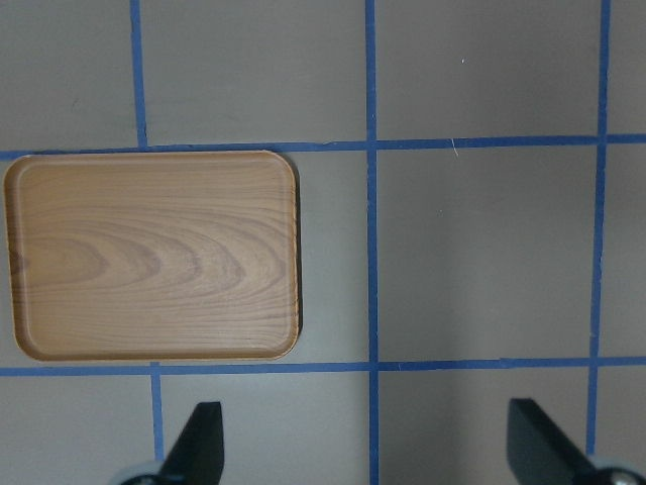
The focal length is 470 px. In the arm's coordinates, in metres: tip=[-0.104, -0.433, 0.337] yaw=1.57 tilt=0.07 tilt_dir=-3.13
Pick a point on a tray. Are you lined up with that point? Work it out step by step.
Tray: pixel (151, 257)
Where the gripper would land: (340, 282)
Offset right in the picture ≈ -0.204 m
Offset up in the picture ≈ 0.031 m
Picture right, in the arm's axes = (cos(yaw), sin(yaw)) = (cos(1.57), sin(1.57)) = (0.001, 1.000)
Picture up, in the arm's axes = (-sin(yaw), cos(yaw)) = (-1.000, 0.001)
Move = offset right × picture right + offset up × picture up = -0.204 × (0.001, 1.000) + 0.031 × (-1.000, 0.001) = (-0.031, -0.204) m
Goal = tip + move = (-0.104, -0.433) + (-0.031, -0.204) = (-0.135, -0.637) m
Length of the move = √((-0.031)² + (-0.204)²) = 0.206 m
Lined up (within 0.02 m)? 0.206 ≥ 0.02, so no
